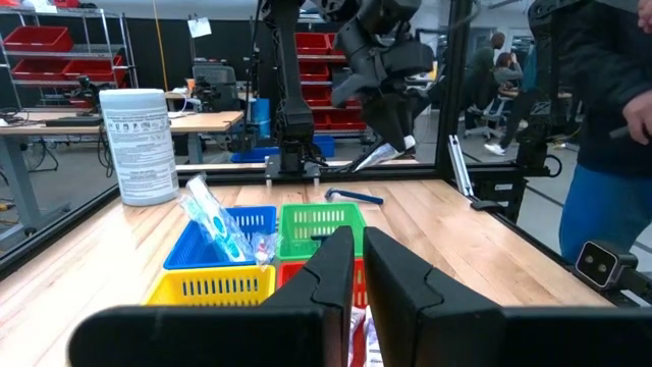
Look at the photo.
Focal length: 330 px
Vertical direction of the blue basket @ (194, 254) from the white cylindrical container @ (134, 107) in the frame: down
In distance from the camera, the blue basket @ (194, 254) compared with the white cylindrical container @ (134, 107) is closer.
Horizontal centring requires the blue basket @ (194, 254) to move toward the right.
